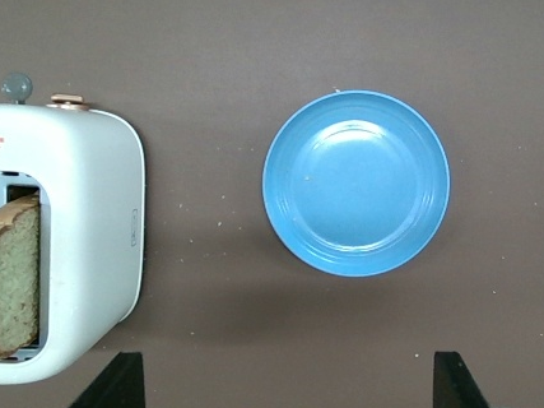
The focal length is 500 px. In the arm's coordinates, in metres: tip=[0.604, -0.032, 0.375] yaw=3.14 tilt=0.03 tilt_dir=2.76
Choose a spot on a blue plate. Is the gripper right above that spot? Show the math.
Blue plate: at (354, 184)
Spot straight below the gripper: (303, 199)
Gap right in the image: about 0.056 m
Gap up in the image: about 0.015 m
Image right, in the arm's axes = (cos(yaw), sin(yaw)) = (cos(3.14), sin(3.14)) = (-1.000, 0.002)
Image up, in the arm's axes = (-sin(yaw), cos(yaw)) = (-0.002, -1.000)
Move = gap right * image right + gap up * image up = 0.056 * (-1.000, 0.002) + 0.015 * (-0.002, -1.000) = (-0.056, -0.015) m
Target = tip + move = (0.604, -0.032) + (-0.056, -0.015) = (0.548, -0.047) m
Distance to move = sqrt((-0.056)^2 + (-0.015)^2) = 0.058 m
Lined up (within 0.02 m)? 0.058 >= 0.02, so no
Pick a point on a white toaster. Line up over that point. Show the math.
White toaster: at (88, 184)
Spot straight below the gripper: (303, 199)
Gap right in the image: about -0.171 m
Gap up in the image: about 0.037 m
Image right, in the arm's axes = (cos(yaw), sin(yaw)) = (cos(3.14), sin(3.14)) = (-1.000, 0.002)
Image up, in the arm's axes = (-sin(yaw), cos(yaw)) = (-0.002, -1.000)
Move = gap right * image right + gap up * image up = -0.171 * (-1.000, 0.002) + 0.037 * (-0.002, -1.000) = (0.171, -0.037) m
Target = tip + move = (0.604, -0.032) + (0.171, -0.037) = (0.775, -0.069) m
Distance to move = sqrt(0.171^2 + (-0.037)^2) = 0.175 m
Already lined up (within 0.02 m)? 0.175 >= 0.02, so no
